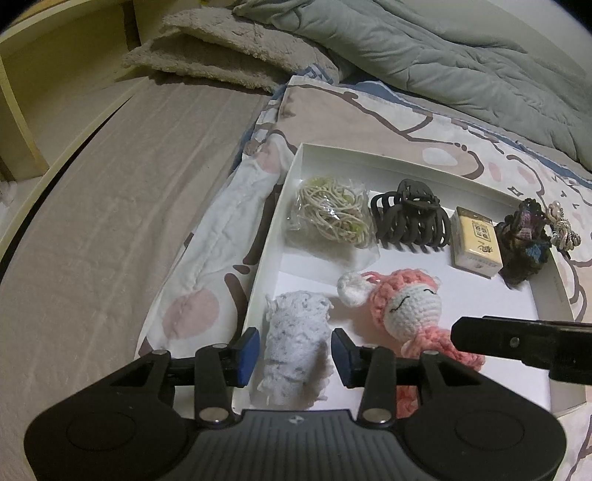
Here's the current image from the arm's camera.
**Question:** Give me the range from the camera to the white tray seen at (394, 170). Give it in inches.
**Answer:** Around 11.3 inches.

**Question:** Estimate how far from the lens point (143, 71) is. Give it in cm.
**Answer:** Around 47.8 centimeters.

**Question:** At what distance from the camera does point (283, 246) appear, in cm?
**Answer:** Around 25.0 centimeters.

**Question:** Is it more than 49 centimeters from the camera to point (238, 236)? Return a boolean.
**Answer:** False

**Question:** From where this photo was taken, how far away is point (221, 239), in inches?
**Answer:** Around 9.3 inches.

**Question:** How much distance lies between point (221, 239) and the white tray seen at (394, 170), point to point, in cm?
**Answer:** Around 20.7 centimeters.

